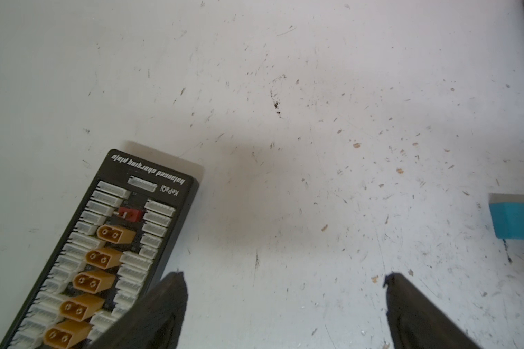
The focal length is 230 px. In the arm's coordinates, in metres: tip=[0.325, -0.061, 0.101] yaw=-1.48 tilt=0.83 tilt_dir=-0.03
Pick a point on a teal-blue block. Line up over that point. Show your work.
Teal-blue block: at (522, 221)
Spot straight below the gripper: (270, 264)
Gap right in the picture ≈ 0.220 m
Gap up in the picture ≈ 0.029 m
Picture right, in the arm's axes = (cos(yaw), sin(yaw)) = (cos(-1.48), sin(-1.48)) = (0.091, -0.996)
Picture up, in the arm's axes = (-sin(yaw), cos(yaw)) = (0.996, 0.091)
Move = gap right * picture right + gap up * picture up = 0.220 * (0.091, -0.996) + 0.029 * (0.996, 0.091) = (0.049, -0.216) m
Goal = tip + move = (0.325, -0.061) + (0.049, -0.216) = (0.374, -0.277) m
Distance to move = sqrt(0.049^2 + (-0.216)^2) = 0.221 m
Already lined up (within 0.02 m)? 0.221 >= 0.02, so no
